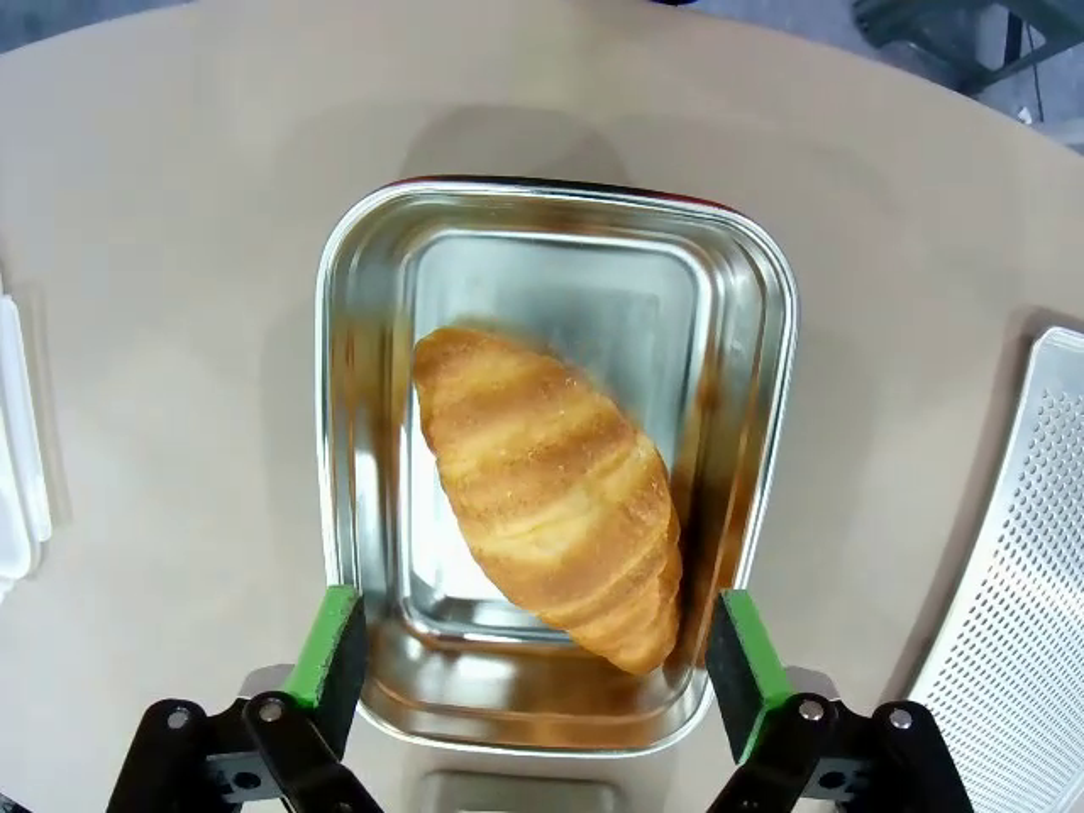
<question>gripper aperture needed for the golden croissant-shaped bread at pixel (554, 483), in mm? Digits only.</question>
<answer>66</answer>
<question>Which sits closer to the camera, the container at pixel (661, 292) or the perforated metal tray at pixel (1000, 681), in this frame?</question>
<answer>container</answer>
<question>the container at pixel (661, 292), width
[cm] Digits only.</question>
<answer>12.8</answer>
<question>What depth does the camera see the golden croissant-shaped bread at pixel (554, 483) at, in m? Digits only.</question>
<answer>0.176</answer>
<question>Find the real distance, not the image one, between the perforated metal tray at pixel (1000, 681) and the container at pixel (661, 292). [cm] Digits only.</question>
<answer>30.8</answer>
